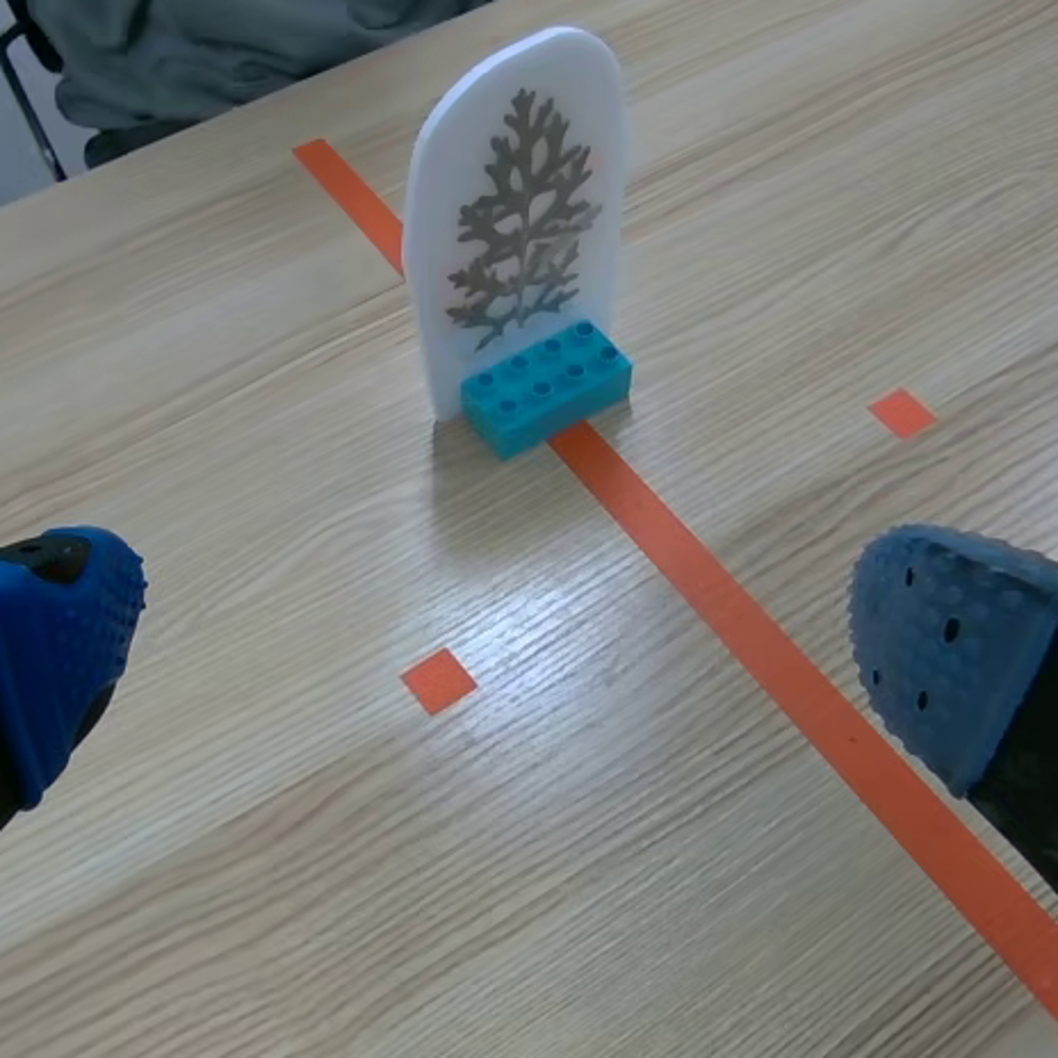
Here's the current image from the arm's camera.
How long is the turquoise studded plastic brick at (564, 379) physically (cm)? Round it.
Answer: approximately 7 cm
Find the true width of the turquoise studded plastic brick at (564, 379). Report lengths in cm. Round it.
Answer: approximately 4 cm
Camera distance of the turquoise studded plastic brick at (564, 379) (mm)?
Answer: approximately 363 mm
